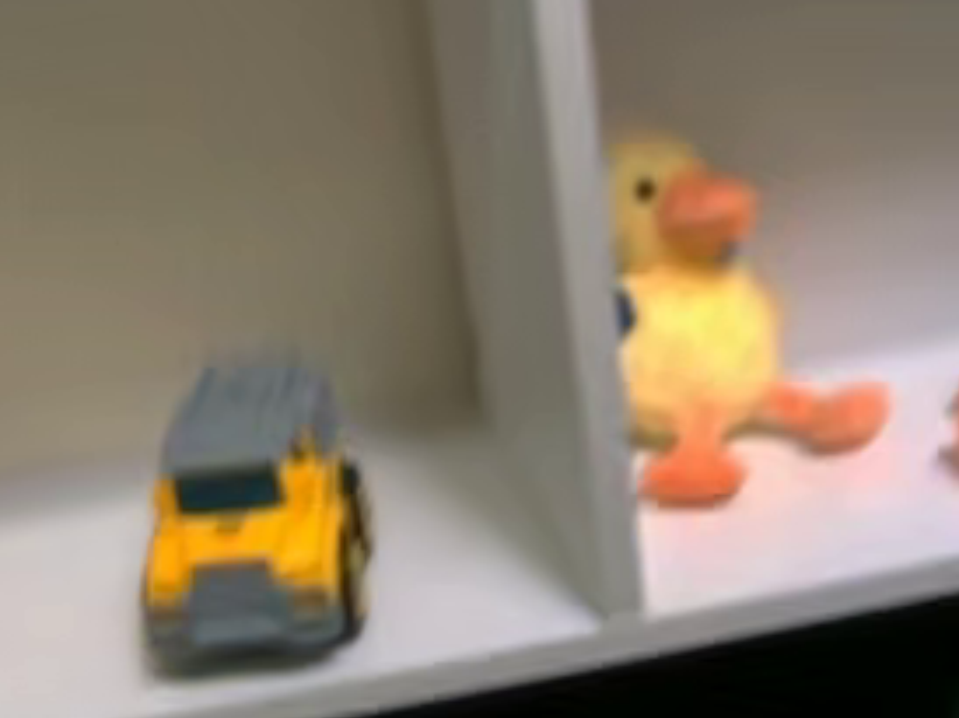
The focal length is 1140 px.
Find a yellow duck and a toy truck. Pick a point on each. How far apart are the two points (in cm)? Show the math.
Yellow duck: at (701, 355), depth ≈ 37.8 cm
Toy truck: at (257, 562), depth ≈ 30.9 cm
Gap in the image plane ≈ 15.3 cm
Depth gap = 37.8 − 30.9 = 6.9 cm
Straight-line distance = √(gap in the image plane² + depth gap²) = √(15.3² + 6.9²) = 16.8 cm
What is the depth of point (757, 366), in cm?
38.1
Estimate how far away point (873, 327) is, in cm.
45.2
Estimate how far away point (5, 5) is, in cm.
43.8
